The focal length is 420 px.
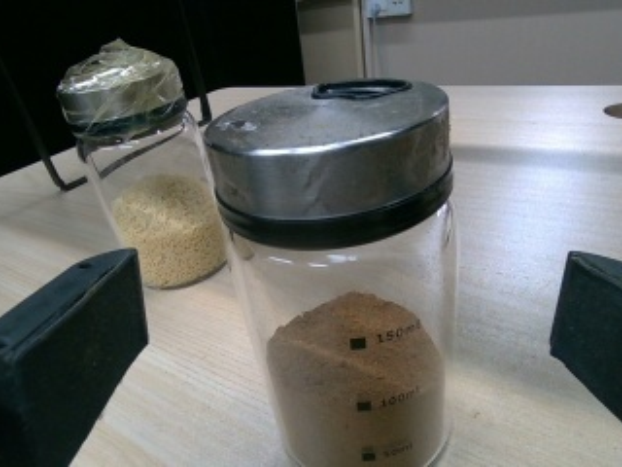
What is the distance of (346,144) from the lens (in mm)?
76

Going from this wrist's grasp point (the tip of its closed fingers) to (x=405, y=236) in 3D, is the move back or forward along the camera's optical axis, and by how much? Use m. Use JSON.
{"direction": "back", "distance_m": 0.025}

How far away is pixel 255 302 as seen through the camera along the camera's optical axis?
0.342 ft

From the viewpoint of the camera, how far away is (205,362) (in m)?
0.182

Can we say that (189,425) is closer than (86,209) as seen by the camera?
Yes

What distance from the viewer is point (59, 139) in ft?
3.501

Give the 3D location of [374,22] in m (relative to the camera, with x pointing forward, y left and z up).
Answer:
(1.640, -0.245, 0.821)

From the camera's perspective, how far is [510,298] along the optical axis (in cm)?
18.9

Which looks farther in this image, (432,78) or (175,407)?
(432,78)

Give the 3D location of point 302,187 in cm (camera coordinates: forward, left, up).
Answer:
(7.8, 0.2, 0.8)

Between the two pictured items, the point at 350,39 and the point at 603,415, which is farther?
the point at 350,39

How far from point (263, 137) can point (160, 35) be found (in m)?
1.232

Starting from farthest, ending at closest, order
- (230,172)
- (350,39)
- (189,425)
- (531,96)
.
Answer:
1. (350,39)
2. (531,96)
3. (189,425)
4. (230,172)

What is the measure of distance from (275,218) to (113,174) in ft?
0.471

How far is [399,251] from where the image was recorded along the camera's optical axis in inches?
3.47

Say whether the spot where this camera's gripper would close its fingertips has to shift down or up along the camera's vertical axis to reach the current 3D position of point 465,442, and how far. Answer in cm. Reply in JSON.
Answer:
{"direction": "down", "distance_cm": 6.1}

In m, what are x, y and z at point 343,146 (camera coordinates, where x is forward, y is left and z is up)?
(0.076, -0.006, 0.015)

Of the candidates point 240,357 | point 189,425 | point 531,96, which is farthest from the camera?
point 531,96

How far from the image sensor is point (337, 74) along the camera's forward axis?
5.962 feet

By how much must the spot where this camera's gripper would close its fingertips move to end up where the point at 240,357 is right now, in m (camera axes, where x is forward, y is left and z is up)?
(0.069, 0.038, -0.047)

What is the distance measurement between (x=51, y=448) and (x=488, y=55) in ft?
5.555

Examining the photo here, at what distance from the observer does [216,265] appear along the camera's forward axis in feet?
0.775

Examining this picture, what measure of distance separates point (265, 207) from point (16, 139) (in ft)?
3.905

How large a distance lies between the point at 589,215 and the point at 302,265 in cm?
21.8

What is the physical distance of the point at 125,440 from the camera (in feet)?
0.505

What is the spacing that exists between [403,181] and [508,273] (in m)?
0.148

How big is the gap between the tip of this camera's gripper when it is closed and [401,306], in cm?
2.4
